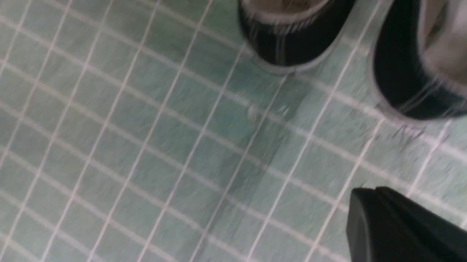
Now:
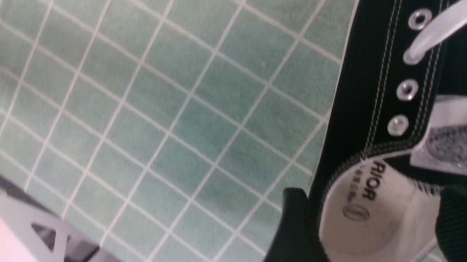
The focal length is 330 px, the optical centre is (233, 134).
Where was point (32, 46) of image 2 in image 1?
out of view
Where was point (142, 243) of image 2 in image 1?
out of view
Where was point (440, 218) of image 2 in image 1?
on the gripper
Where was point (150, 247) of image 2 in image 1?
out of view
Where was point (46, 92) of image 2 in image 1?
out of view
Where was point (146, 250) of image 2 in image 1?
out of view
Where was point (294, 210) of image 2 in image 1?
on the gripper
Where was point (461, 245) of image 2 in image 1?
on the gripper
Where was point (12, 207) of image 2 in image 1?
out of view
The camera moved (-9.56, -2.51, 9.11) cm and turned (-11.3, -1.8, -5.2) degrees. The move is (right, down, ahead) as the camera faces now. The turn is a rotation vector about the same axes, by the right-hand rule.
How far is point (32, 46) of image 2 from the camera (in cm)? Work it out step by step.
Same point in image 1: out of view, so can't triangulate
Depth: about 27.3 cm
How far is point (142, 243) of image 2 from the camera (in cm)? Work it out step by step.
Same point in image 1: out of view, so can't triangulate
Depth: about 28.4 cm
